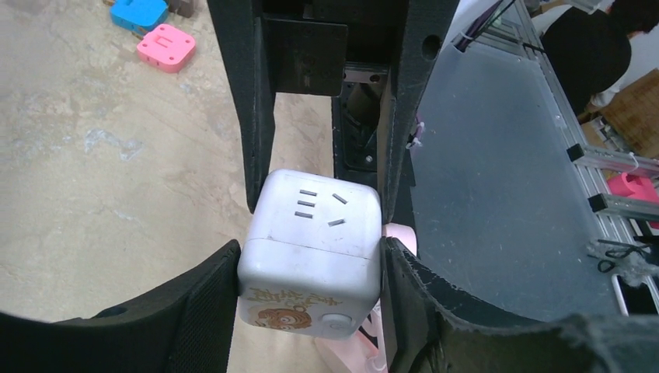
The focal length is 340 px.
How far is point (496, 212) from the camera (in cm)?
52.6
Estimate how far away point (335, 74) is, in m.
0.169
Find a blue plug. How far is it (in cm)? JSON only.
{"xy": [134, 19], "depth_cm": 43.8}
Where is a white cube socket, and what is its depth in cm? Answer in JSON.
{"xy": [309, 256], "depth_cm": 12.8}
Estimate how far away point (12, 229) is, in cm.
30.2
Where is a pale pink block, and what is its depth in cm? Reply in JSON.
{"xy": [165, 47], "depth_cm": 43.6}
